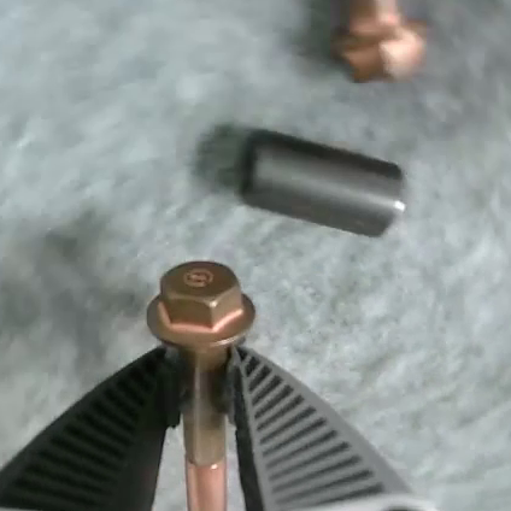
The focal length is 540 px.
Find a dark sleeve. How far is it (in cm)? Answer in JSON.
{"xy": [323, 198], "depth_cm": 12.0}
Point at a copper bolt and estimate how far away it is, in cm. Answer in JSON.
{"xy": [203, 318], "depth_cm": 10.6}
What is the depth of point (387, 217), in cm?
12.3
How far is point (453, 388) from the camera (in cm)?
16.5
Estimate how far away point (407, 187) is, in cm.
13.3
